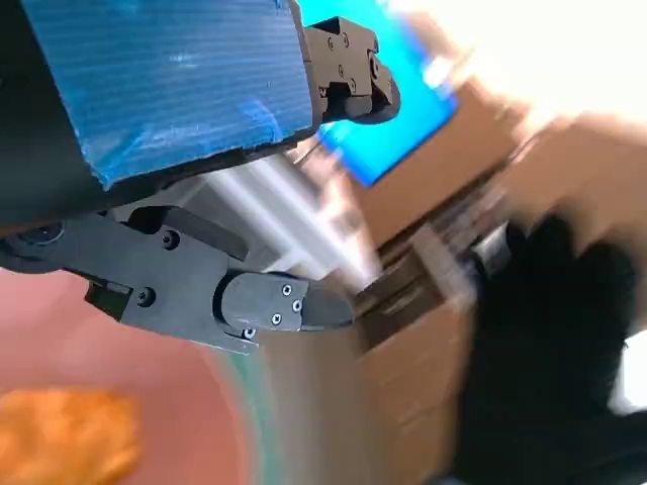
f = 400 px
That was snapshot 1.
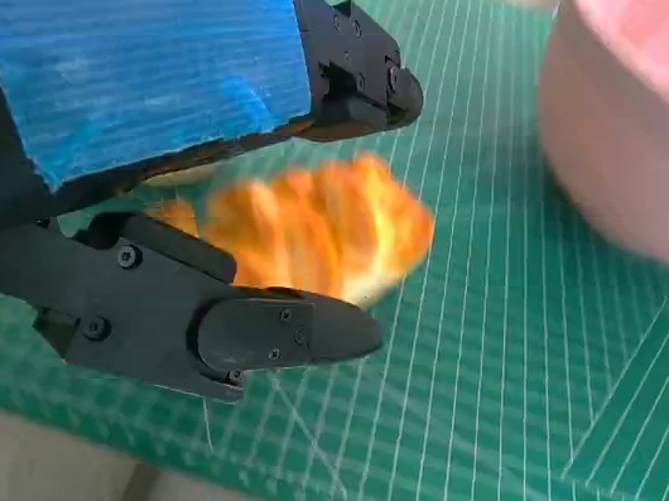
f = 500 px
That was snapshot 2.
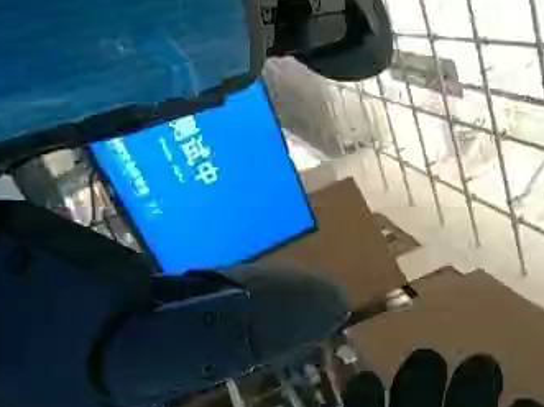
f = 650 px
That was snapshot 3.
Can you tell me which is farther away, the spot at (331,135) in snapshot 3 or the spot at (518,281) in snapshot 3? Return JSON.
{"result": "spot at (331,135) in snapshot 3"}

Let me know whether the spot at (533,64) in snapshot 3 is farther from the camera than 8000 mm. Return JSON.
{"result": false}

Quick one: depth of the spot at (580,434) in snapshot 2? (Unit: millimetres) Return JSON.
{"result_mm": 191}

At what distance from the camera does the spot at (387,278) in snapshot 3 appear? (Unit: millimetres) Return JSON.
{"result_mm": 4389}

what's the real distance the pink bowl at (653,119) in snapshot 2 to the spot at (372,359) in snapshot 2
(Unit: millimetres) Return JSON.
{"result_mm": 138}

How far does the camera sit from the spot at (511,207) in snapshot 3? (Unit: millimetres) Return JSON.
{"result_mm": 4589}

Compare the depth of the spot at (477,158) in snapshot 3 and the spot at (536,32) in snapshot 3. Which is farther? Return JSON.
{"result": "spot at (477,158) in snapshot 3"}

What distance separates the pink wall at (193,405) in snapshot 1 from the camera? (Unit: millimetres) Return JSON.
{"result_mm": 261}

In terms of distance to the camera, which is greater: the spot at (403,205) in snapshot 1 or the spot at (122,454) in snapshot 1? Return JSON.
{"result": "spot at (403,205) in snapshot 1"}

